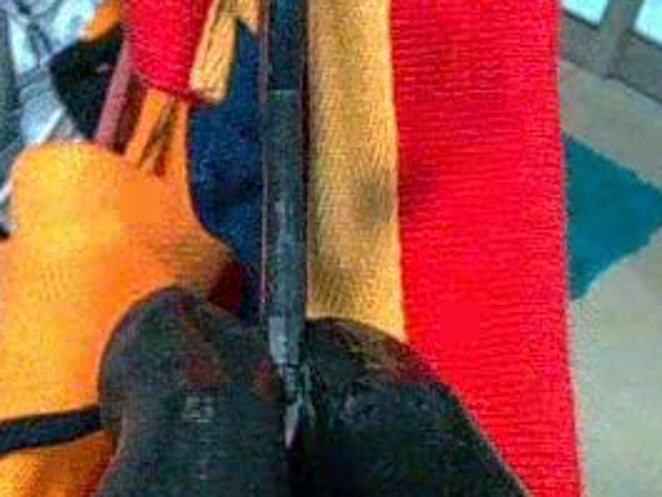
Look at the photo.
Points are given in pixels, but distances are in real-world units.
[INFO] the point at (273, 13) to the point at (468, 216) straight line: 36 mm
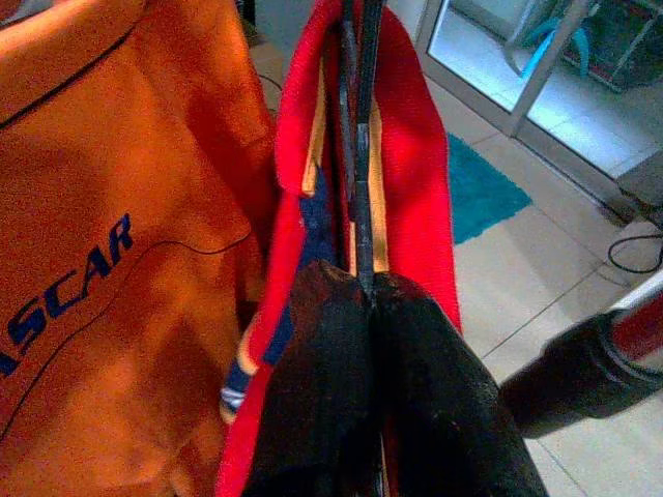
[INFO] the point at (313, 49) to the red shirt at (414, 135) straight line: 44 mm
